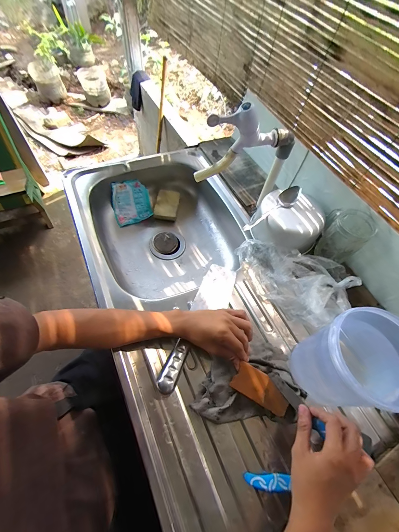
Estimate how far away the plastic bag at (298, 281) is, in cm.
53.5
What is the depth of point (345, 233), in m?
0.488
